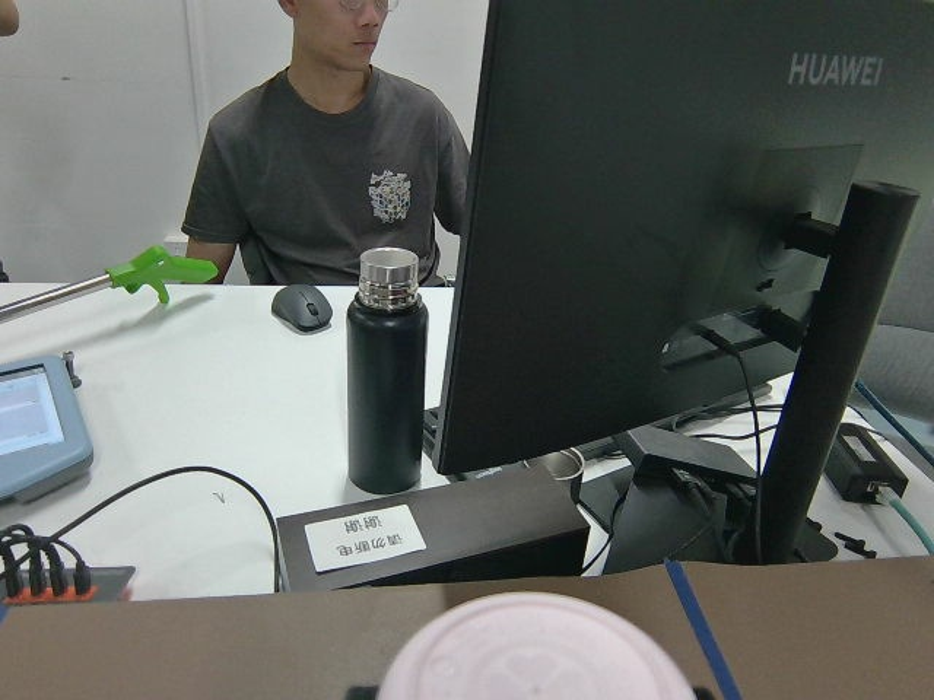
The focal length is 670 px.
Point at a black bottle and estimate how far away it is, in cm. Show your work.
Location: (387, 314)
Endpoints: (348, 371), (423, 371)
Span in pixels = 423 - 348 = 75 px
Actual span ~ 6.6 cm
Depth = focal length * actual span / span in pixels = 670 * 6.6 / 75 = 59.0 cm
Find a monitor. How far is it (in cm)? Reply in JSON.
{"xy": [657, 139], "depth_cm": 39.0}
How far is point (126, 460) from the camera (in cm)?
65.3
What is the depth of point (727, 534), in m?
0.584
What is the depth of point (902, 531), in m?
0.639
